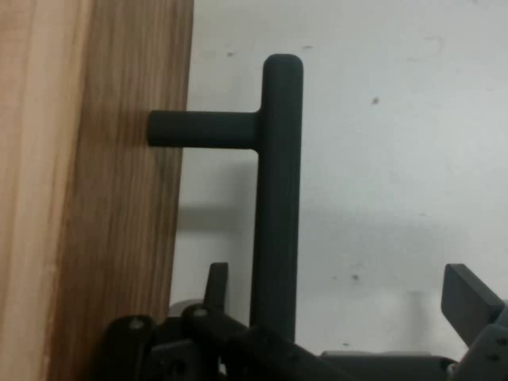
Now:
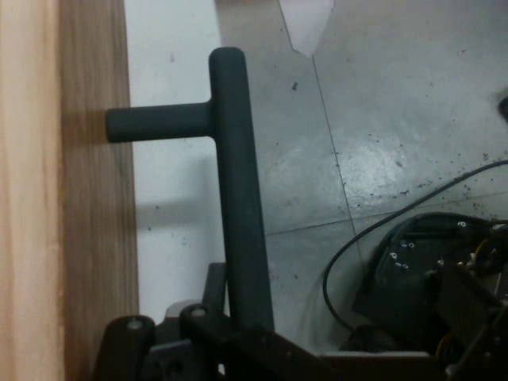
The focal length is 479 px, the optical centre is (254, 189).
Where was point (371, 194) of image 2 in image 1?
out of view
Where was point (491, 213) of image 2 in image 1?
out of view
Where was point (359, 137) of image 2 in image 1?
out of view
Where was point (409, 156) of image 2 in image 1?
out of view
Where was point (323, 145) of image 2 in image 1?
out of view
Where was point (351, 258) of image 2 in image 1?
out of view
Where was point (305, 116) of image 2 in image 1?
out of view
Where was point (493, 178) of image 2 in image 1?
out of view
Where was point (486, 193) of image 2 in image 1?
out of view
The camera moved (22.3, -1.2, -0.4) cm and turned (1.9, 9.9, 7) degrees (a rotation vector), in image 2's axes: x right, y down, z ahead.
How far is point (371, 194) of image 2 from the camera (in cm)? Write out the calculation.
Match in image 1: out of view, so can't triangulate
Depth by eye ≈ 81.2 cm
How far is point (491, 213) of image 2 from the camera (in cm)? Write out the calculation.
Match in image 1: out of view, so can't triangulate
Depth by eye ≈ 81.5 cm
